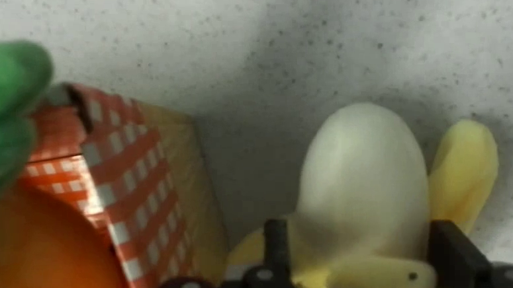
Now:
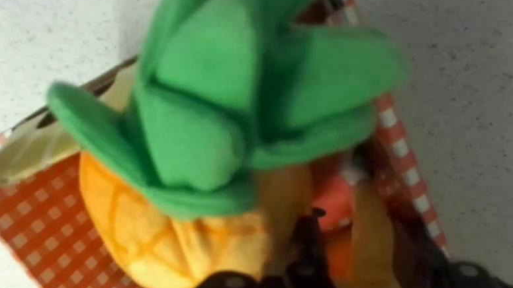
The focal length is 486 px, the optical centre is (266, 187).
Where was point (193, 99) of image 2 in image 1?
out of view
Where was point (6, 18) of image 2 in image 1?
out of view
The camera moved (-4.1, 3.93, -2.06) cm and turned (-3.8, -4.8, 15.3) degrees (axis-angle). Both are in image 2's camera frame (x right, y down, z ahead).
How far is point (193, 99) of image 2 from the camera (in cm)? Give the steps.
In image 1: out of view, so can't triangulate
Depth ~ 10.0 cm
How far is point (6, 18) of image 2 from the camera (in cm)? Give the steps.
In image 1: out of view, so can't triangulate
Depth ~ 27.5 cm
